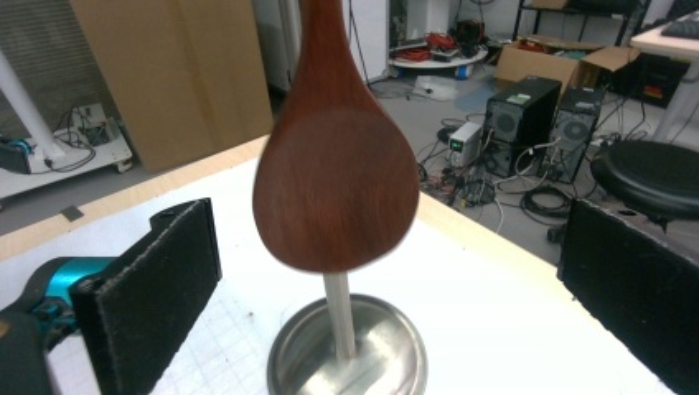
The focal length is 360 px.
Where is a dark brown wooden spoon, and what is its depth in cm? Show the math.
Pixel: (335, 181)
Opposite edges: (277, 124), (413, 159)
Span in pixels = √((413 − 277)² + (159 − 124)²) = 140 px
Real span ≈ 5.8 cm
Distance = focal length × real span / span in pixels = 360 × 5.8 / 140 = 14.9 cm
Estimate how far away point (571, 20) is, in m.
2.833
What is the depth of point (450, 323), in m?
0.360
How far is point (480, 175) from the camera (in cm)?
171.5
